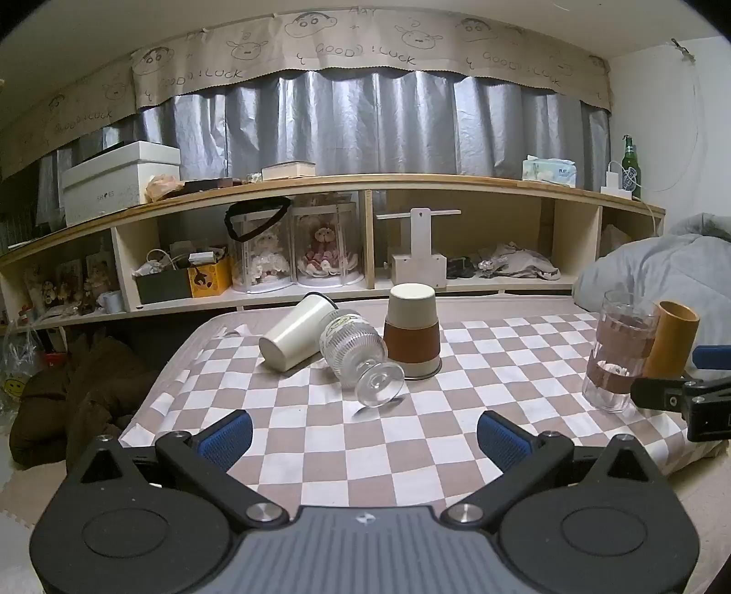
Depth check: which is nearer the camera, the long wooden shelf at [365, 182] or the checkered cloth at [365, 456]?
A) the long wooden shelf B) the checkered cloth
B
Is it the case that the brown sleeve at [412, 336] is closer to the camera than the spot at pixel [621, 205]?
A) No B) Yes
B
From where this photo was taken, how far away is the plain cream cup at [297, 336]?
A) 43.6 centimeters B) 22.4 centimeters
A
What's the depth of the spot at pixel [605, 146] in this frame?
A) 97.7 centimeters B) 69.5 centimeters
A
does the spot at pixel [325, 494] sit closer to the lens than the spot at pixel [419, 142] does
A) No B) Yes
B
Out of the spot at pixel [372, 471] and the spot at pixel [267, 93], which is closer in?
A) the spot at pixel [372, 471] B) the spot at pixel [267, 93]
A
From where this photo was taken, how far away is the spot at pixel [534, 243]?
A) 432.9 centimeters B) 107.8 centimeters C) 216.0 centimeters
B
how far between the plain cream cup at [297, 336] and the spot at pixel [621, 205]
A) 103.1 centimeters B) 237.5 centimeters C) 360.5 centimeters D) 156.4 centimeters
A
